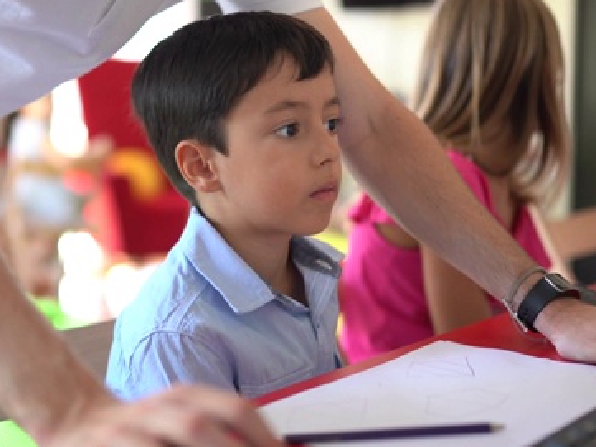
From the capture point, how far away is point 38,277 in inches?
159

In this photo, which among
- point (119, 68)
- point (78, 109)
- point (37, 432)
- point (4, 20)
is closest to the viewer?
point (37, 432)

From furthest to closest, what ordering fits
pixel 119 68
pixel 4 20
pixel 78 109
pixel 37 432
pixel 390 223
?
pixel 78 109 → pixel 119 68 → pixel 390 223 → pixel 4 20 → pixel 37 432

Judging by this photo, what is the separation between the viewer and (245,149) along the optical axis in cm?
102

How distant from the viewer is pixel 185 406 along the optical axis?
0.53 metres

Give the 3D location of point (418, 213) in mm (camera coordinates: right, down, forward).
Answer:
(130, -11, 1117)

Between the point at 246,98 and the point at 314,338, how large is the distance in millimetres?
256

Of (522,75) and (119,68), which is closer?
(522,75)

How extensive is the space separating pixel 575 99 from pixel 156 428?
3976 mm

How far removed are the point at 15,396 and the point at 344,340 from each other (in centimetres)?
105

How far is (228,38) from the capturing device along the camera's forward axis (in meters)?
1.03

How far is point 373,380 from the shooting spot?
0.81m

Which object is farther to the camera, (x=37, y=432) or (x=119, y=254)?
(x=119, y=254)

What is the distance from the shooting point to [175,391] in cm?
54

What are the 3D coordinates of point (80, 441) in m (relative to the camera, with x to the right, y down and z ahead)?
(-0.12, 0.12, 0.55)

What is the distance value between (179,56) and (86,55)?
106 millimetres

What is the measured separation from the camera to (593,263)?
145 inches

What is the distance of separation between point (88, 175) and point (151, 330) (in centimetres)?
312

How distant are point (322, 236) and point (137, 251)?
30.4 inches

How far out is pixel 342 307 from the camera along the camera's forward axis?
158 centimetres

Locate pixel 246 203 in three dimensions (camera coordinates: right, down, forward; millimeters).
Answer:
(-52, -20, 1028)

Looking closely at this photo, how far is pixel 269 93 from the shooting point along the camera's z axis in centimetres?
102

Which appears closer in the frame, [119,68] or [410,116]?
[410,116]
